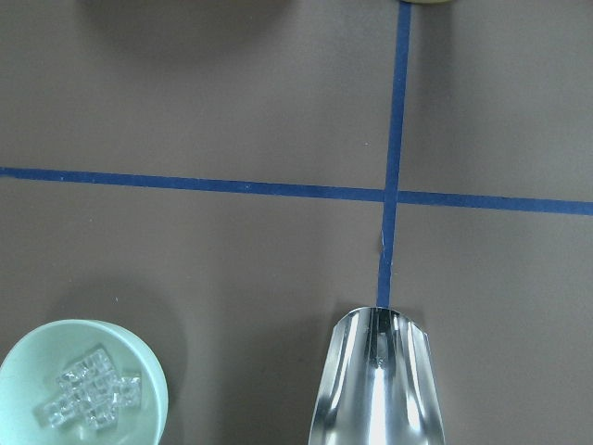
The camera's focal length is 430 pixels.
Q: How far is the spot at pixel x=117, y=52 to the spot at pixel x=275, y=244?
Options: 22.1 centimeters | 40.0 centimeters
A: 22.1 centimeters
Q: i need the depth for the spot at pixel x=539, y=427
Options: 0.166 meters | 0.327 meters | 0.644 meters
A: 0.327 meters
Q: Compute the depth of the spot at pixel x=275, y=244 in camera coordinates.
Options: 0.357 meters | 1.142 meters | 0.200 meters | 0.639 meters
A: 0.357 meters
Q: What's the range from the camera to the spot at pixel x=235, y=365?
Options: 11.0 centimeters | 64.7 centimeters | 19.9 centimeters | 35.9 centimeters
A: 35.9 centimeters
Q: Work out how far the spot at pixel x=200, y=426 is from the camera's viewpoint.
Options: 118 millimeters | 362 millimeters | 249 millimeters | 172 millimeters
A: 362 millimeters
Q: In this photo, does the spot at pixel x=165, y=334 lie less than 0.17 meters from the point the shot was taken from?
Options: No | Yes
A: No
